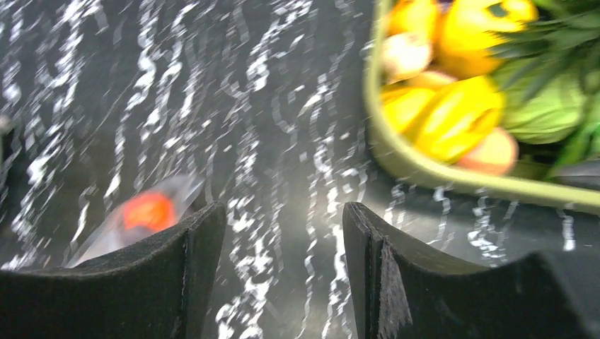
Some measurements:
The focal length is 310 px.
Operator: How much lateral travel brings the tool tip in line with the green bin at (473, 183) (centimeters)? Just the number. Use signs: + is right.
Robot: 12.7
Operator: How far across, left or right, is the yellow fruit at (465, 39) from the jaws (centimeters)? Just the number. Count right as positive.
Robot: 16.5
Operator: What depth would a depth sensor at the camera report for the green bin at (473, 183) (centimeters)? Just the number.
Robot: 20.7
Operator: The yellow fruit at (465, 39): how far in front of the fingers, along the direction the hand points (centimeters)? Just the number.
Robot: 19.0
